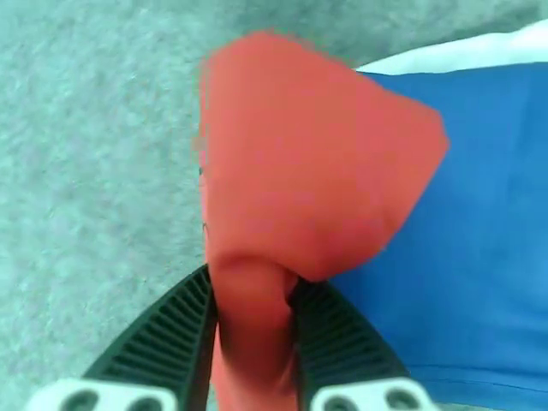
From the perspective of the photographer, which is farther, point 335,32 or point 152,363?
point 335,32

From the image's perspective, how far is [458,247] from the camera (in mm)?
185

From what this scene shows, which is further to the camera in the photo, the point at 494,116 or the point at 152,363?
the point at 494,116

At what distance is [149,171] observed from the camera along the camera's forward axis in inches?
9.83

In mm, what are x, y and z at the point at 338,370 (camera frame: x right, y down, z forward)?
(12, 36, 84)

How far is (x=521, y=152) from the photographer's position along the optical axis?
0.174 m

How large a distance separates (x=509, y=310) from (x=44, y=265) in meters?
0.285

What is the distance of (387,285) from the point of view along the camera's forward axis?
0.635 feet

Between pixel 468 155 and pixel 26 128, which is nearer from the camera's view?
pixel 468 155

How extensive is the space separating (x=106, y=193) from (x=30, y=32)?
118mm

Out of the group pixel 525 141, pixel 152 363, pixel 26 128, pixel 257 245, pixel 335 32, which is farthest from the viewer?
pixel 26 128

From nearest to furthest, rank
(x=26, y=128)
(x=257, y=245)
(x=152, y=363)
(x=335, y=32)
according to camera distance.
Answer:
(x=152, y=363) < (x=257, y=245) < (x=335, y=32) < (x=26, y=128)

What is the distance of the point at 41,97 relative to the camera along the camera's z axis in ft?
0.842

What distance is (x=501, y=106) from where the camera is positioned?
17.3cm

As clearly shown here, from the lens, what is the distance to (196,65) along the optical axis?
0.239 meters

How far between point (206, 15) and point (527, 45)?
0.178 metres

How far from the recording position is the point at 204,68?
0.779 ft

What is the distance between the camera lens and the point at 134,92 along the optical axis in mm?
246

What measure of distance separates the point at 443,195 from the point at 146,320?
0.144 m

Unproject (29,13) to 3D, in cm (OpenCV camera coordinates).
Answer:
(-16.7, -12.7, 25.3)

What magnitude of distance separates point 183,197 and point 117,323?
0.099 m

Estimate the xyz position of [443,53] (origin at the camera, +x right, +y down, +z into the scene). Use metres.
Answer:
(0.086, -0.081, 0.206)

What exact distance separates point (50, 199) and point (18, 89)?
7.6 centimetres
